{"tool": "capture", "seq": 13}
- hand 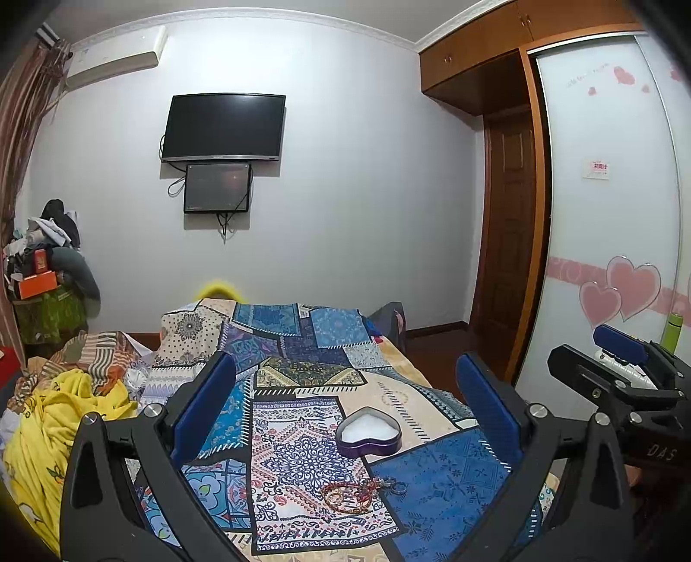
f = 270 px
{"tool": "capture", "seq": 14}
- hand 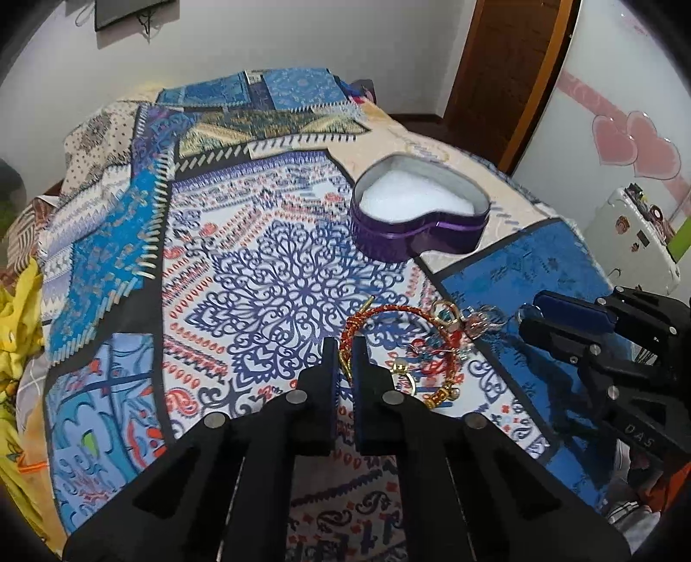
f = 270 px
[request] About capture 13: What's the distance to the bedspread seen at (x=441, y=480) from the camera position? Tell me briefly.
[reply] About 0.9 ft from the camera.
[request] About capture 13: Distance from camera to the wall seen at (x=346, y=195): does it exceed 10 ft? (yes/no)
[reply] no
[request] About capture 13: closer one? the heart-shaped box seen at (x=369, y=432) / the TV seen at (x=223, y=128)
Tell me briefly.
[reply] Closer: the heart-shaped box
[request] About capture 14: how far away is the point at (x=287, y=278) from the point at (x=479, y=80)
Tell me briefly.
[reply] My estimate is 6.8 ft.
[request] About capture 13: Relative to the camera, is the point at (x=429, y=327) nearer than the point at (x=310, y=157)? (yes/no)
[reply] no
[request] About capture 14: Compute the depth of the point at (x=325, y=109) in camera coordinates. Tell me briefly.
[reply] The camera is 1.8 ft from the point at (x=325, y=109).
